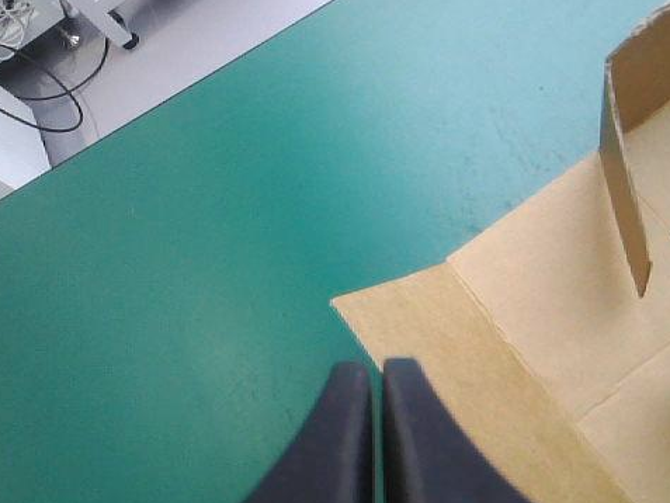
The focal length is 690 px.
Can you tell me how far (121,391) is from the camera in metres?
0.493

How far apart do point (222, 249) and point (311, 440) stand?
424mm

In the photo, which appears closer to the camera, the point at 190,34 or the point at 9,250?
the point at 9,250

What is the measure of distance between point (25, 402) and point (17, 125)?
1.284 meters

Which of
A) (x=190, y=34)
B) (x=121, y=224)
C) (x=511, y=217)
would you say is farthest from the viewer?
(x=190, y=34)

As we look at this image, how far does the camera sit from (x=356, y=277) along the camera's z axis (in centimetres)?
45.4

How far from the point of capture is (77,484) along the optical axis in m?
0.478

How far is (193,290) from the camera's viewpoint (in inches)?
19.83

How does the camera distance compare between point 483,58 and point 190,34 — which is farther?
point 190,34

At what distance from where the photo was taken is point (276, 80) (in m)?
0.549

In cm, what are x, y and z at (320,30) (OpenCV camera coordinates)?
(-1.1, -17.7, 55.1)

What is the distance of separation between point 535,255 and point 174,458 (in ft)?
0.856

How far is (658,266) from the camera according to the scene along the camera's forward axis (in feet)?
1.246

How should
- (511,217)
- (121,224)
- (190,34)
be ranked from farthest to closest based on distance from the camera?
(190,34) → (121,224) → (511,217)

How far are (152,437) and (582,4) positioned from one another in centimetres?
40.9

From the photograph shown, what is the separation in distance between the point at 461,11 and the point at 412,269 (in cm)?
20.2

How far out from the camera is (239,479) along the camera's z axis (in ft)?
1.417

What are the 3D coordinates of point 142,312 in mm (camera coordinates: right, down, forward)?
(-139, 44, 514)

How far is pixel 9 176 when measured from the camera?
57.08 inches

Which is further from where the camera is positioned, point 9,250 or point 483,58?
point 9,250

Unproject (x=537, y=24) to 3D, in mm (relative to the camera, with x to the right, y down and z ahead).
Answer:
(140, -157, 473)

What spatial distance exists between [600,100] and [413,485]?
40.6 centimetres

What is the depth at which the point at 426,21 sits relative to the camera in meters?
0.512
